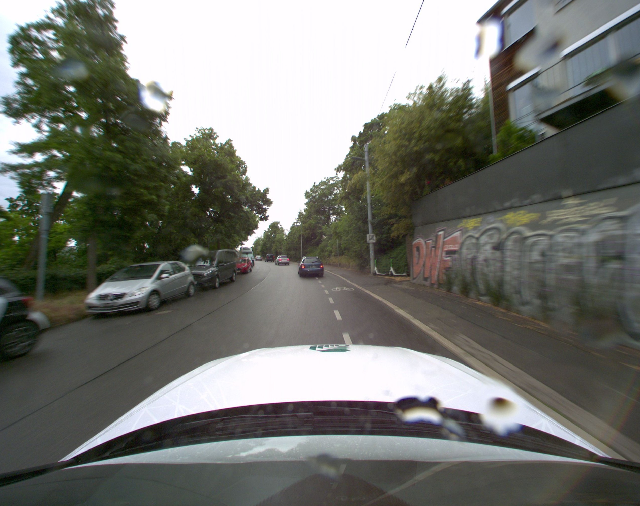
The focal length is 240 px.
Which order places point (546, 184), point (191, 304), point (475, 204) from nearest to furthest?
point (546, 184), point (475, 204), point (191, 304)

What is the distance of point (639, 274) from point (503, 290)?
103 inches

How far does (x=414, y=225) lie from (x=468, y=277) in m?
4.61

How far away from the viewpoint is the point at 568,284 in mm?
4019

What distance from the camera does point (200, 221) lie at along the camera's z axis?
18291 millimetres

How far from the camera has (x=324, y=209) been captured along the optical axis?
41.1 m

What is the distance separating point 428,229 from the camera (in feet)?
32.0

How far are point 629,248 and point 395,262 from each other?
11.3 m

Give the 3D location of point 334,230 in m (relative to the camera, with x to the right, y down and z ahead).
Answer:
(1.77, -2.73, 29.42)

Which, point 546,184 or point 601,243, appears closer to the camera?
point 601,243

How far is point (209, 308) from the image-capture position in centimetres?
753

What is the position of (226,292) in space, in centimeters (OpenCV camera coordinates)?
(-413, 174, 1094)

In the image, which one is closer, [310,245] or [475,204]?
[475,204]

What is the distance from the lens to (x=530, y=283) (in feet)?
16.2

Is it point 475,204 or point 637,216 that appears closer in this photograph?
point 637,216

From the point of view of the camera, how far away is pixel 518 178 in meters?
5.32

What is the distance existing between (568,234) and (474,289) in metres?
2.81

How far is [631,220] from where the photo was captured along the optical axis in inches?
133

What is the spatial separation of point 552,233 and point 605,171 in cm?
123

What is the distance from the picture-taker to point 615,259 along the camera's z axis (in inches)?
139

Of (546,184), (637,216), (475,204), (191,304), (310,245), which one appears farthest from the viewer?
(310,245)

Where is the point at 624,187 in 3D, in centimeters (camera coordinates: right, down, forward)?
(448, -95, 348)

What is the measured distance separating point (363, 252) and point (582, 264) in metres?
14.1
